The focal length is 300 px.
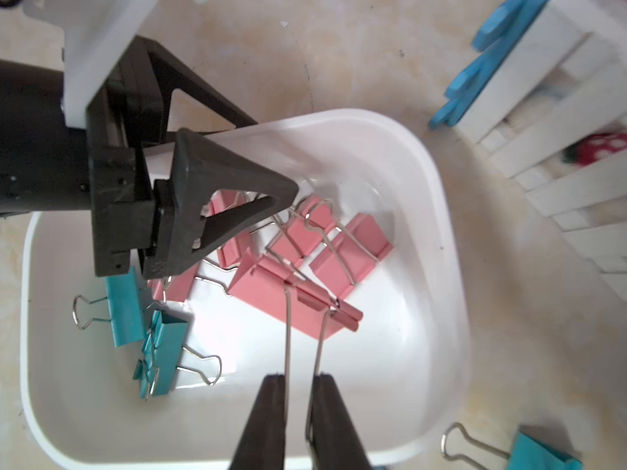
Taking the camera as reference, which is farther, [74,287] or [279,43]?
[279,43]

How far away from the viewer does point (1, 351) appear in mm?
238

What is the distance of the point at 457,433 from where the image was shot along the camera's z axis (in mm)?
196

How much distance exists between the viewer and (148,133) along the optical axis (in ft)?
0.416

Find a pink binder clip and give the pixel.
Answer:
[296, 298]

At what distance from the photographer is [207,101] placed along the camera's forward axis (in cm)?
17.4

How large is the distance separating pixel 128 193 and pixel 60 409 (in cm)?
15.2

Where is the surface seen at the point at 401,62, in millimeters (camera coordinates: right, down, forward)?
(66, -123, 230)

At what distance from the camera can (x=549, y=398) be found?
0.193m

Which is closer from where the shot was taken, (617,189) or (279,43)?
(617,189)

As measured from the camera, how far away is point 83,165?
112 mm

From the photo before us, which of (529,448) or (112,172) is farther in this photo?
(529,448)

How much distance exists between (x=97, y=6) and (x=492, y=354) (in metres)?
0.258

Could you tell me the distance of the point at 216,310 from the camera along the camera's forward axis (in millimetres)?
219

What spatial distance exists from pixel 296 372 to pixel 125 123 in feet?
0.568

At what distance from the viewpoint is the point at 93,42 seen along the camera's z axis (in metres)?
0.095

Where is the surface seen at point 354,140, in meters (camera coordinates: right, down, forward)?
(0.024, -0.053, 0.179)

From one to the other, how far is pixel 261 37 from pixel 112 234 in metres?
0.209
